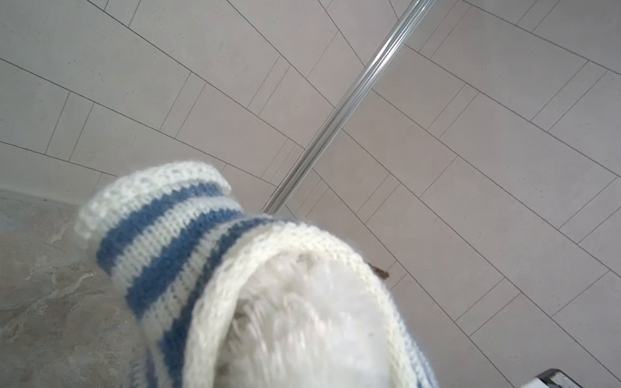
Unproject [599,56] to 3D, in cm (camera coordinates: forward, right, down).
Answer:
(67.3, 54.0, -23.3)

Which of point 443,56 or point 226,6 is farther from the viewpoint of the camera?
point 443,56

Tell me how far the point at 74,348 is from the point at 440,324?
0.68 meters

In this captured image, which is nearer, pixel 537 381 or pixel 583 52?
pixel 537 381

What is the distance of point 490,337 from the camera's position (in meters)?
0.63

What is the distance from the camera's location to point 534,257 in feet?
2.08

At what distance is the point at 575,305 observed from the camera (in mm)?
584

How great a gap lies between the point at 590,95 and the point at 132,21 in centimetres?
82.8

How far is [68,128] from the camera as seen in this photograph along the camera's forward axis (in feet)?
1.86

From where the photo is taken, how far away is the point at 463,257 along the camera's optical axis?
2.292 feet

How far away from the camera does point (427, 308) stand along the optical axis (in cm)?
70.6

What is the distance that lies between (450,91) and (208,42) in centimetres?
54.7

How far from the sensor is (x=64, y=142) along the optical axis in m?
0.57

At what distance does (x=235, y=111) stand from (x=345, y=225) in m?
0.39

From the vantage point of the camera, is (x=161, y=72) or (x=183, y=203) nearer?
(x=183, y=203)

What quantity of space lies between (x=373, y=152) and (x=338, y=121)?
136mm

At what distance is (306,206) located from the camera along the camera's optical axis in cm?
94.8

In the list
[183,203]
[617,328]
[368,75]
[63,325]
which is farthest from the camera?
[368,75]

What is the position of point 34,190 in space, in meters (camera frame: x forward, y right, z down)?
(0.575, -0.514, -0.005)

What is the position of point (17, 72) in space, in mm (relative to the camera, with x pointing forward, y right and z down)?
(488, -441, -169)

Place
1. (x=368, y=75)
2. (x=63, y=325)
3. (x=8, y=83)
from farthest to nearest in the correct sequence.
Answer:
(x=368, y=75), (x=8, y=83), (x=63, y=325)

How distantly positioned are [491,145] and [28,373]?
2.858 feet

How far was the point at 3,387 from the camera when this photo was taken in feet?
1.03
